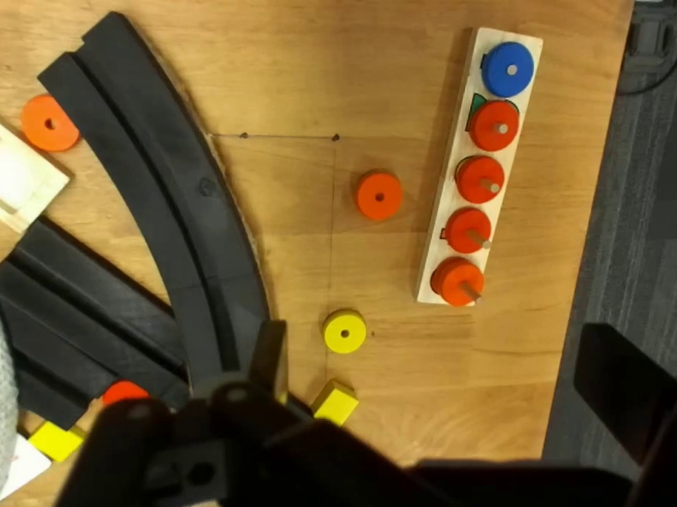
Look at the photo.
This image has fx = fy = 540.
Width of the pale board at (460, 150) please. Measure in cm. Around 4.9 cm
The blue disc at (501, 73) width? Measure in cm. Around 3.9 cm
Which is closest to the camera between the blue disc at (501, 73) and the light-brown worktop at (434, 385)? The blue disc
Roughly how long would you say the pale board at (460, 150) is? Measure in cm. Around 21.0 cm
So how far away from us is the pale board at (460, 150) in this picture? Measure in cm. Around 41.9 cm
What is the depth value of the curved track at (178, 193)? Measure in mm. Around 370 mm
